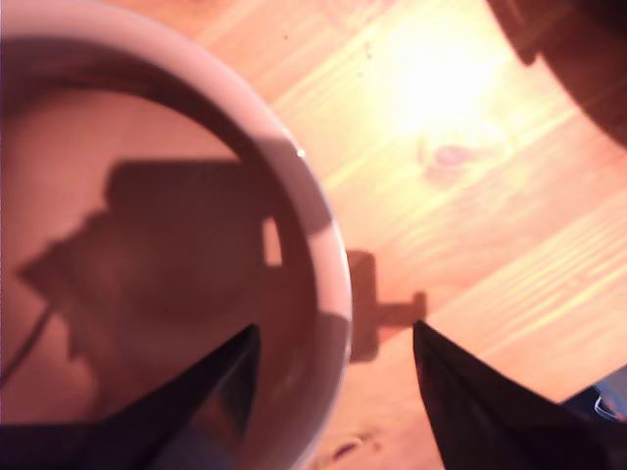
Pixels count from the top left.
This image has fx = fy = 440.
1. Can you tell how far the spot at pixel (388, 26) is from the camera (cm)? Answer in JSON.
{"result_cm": 19.8}
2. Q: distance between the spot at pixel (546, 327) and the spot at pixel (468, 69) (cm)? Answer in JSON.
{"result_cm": 13.3}
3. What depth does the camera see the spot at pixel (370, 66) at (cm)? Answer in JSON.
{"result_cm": 20.4}
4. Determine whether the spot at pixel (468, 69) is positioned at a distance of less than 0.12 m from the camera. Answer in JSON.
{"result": false}
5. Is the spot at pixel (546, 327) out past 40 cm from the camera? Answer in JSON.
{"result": false}
